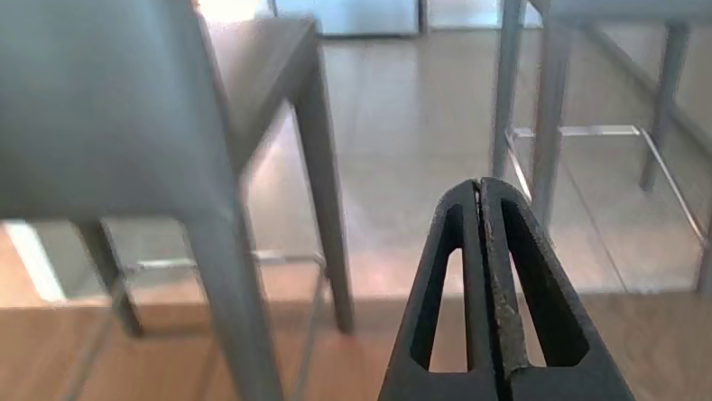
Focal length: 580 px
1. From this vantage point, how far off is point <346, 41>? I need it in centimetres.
265.4
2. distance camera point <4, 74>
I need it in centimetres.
40.4
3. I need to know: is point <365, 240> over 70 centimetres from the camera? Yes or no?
Yes
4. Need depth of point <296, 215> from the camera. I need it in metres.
1.472
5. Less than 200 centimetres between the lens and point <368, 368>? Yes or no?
Yes
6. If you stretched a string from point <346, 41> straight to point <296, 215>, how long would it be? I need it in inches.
55.2
